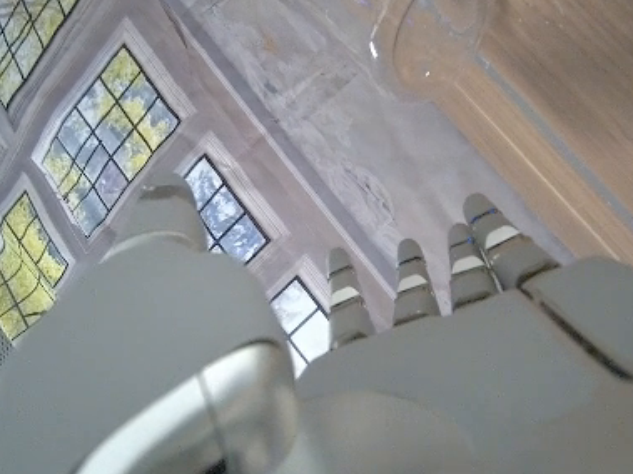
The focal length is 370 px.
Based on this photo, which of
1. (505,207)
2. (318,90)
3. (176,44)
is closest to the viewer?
(505,207)

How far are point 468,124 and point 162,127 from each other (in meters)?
0.476

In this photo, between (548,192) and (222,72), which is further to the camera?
(222,72)

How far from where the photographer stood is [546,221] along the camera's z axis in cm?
43.3

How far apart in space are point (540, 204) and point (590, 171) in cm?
20.2

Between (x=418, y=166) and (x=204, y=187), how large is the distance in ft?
1.098

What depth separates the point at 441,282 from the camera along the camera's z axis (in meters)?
0.515

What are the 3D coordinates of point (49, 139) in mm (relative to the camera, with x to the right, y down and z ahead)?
(-475, -163, 723)

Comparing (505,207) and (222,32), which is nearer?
(505,207)

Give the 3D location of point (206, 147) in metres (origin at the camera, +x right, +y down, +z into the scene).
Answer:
(-0.170, -0.130, 0.606)

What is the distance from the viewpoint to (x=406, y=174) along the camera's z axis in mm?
519

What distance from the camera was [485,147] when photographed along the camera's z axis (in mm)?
434

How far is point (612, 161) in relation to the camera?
188 mm

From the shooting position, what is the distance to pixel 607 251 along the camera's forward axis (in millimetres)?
316

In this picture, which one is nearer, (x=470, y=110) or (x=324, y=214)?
(x=470, y=110)

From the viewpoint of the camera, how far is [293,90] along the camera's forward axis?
56.1cm

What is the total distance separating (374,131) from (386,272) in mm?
190

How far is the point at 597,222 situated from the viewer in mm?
281

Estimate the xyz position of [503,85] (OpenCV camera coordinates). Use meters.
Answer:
(0.130, -0.097, 0.243)

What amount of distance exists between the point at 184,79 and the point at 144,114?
8.9cm

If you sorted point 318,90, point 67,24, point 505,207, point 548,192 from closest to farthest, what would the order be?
1. point 548,192
2. point 505,207
3. point 318,90
4. point 67,24

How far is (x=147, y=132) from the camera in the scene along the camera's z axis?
0.640m

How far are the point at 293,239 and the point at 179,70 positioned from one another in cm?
31.0
